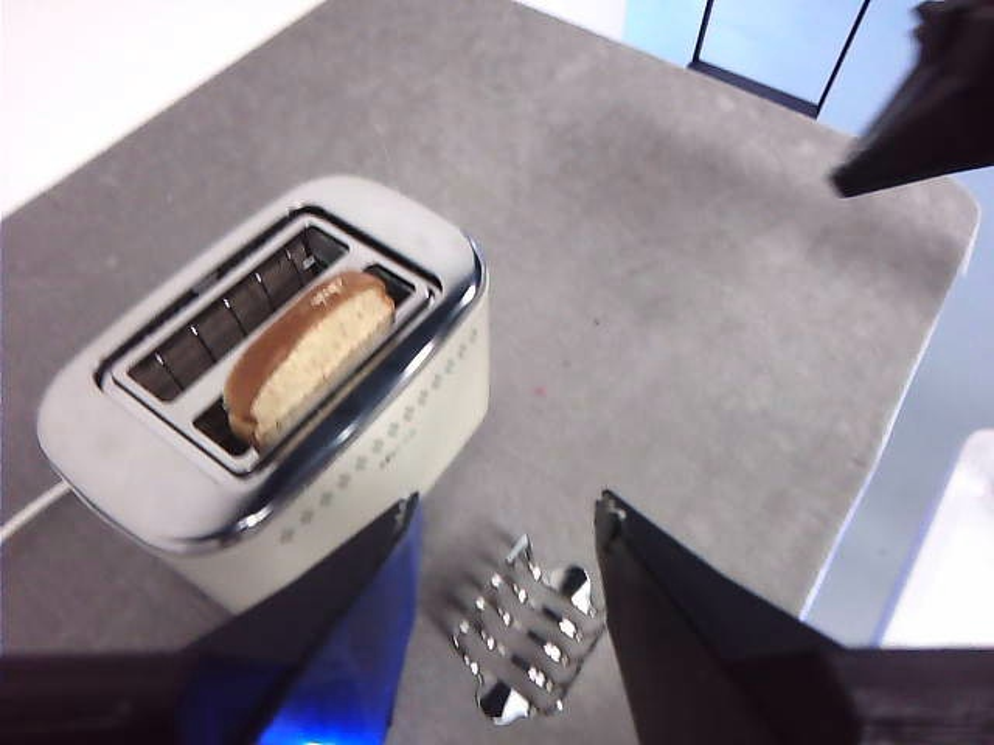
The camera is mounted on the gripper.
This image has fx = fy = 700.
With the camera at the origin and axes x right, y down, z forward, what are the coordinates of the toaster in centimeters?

-19.3, 3.2, 36.7

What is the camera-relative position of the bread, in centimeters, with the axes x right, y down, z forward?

-8.6, -2.8, 35.8

